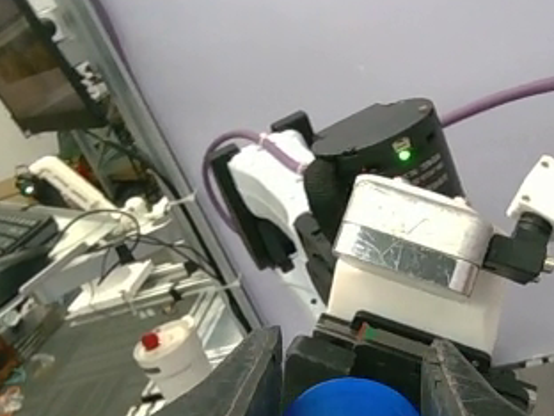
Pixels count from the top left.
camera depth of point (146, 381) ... 2.796 meters
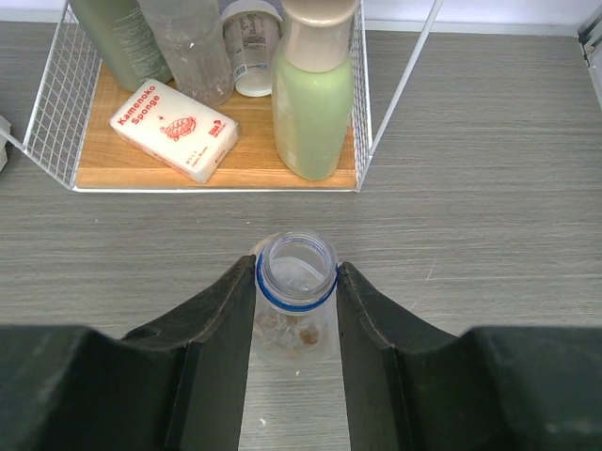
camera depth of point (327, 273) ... 0.136 meters
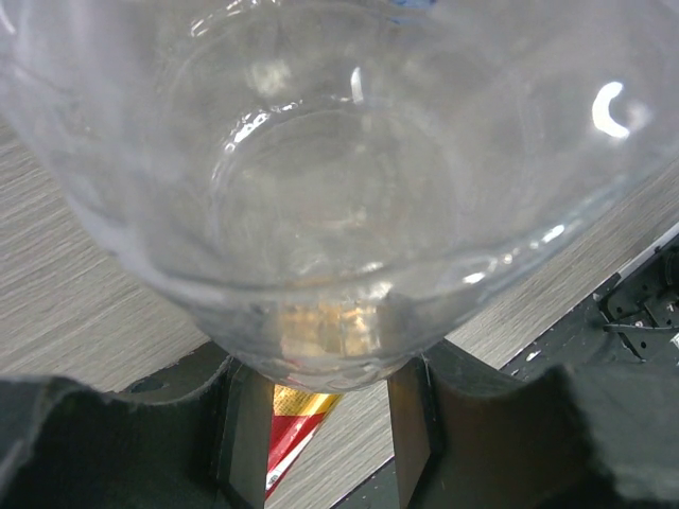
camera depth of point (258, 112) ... 0.362 meters
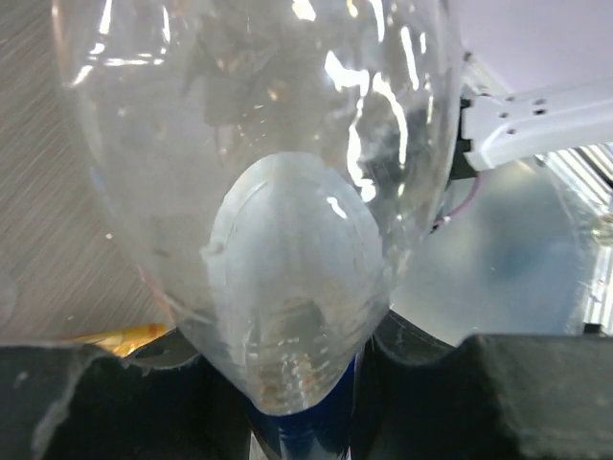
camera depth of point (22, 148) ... 0.340 meters
